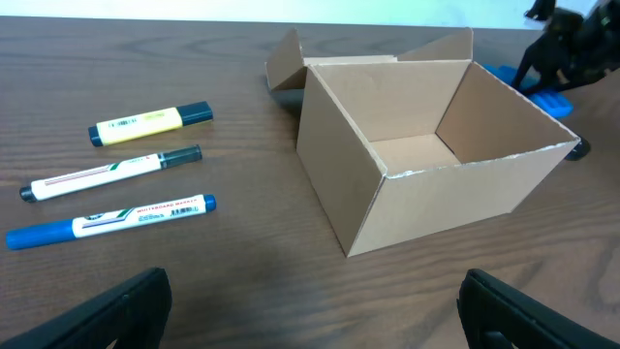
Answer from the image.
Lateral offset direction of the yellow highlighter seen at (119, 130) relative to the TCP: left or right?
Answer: left
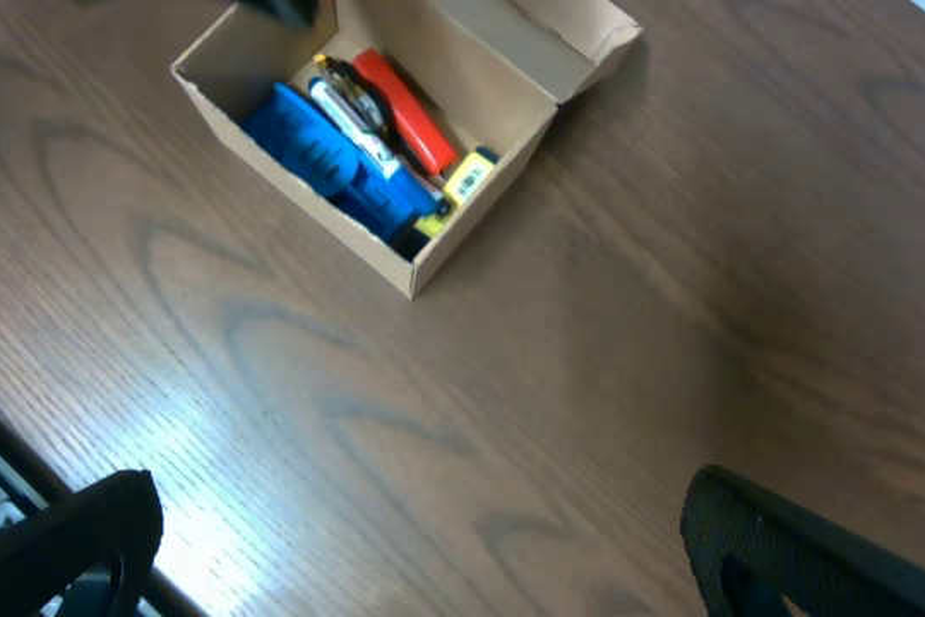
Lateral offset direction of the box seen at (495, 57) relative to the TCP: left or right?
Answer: right
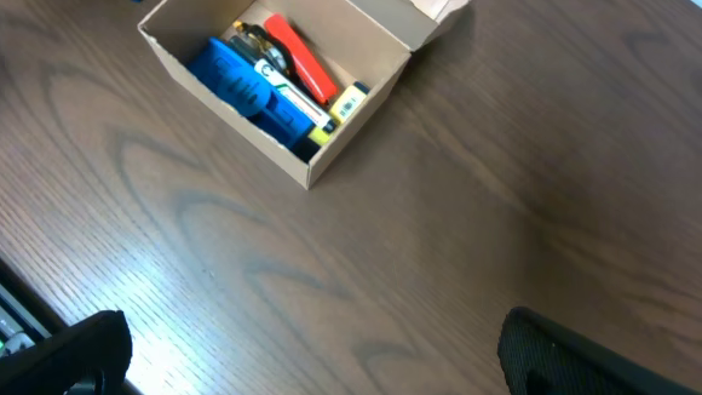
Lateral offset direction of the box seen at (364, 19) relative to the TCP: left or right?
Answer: right
